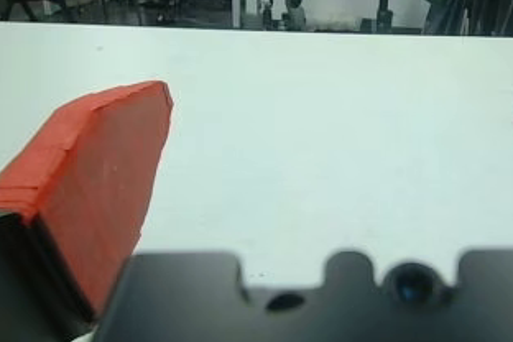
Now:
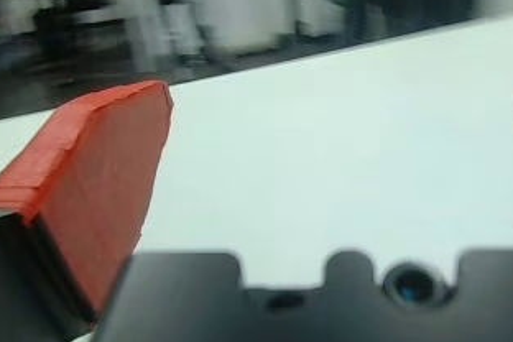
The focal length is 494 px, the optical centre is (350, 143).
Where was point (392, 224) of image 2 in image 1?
[404, 198]
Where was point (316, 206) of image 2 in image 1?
[337, 165]
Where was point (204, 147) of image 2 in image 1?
[251, 90]
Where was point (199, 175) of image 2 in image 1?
[238, 113]
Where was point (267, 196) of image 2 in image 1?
[293, 145]
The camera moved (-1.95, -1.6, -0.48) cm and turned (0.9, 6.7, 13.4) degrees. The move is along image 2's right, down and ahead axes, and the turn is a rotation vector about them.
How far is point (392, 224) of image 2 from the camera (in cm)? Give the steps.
Match in image 1: (404, 198)
Lens distortion: small
With the camera's turn undone = (404, 198) rotated by (-0.9, -6.7, -13.4) degrees = (359, 198)
Shift in x = 359 - 392 = -33 px
Pixels from centre = 359 - 350 = 9 px
Depth = (focal length * move right - pixels from centre * move ahead) / shift = (494 * (-1.95) - 9 * (-0.48)) / (-33) = (-963.3 - (-4.32)) / (-33) = -958.98 / (-33) = 29.1 cm
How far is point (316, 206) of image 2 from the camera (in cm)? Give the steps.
Match in image 1: (337, 165)
Lens distortion: small
With the camera's turn undone = (337, 165) rotated by (-0.9, -6.7, -13.4) degrees = (286, 182)
Shift in x = 286 - 316 = -30 px
Pixels from centre = 286 - 350 = -64 px
Depth = (focal length * move right - pixels from centre * move ahead) / shift = (494 * (-1.95) - (-64) * (-0.48)) / (-30) = (-963.3 - 30.72) / (-30) = -994.02 / (-30) = 33.1 cm
